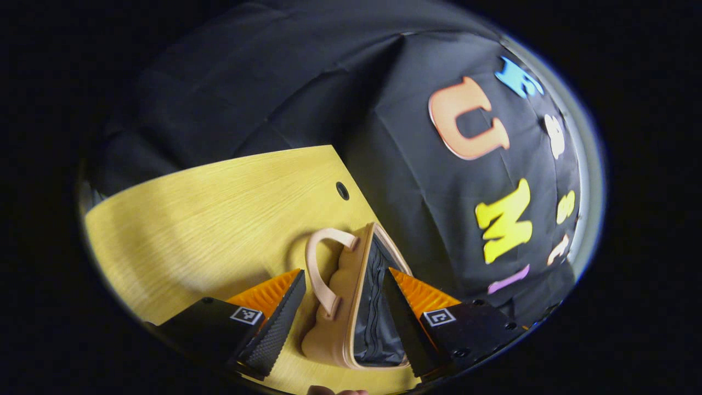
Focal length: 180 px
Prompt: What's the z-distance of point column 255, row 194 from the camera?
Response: I'd say 178mm.

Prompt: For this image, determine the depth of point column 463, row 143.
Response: The depth is 421mm.

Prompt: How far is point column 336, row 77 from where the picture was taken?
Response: Approximately 384mm.

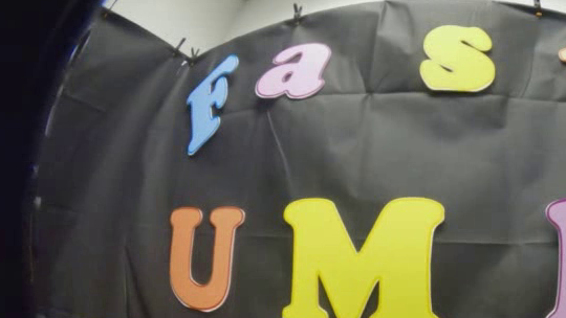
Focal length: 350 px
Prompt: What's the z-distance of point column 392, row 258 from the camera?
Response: I'd say 680mm.

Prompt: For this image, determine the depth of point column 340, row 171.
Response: The depth is 827mm.

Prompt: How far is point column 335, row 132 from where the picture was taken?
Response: Approximately 877mm.

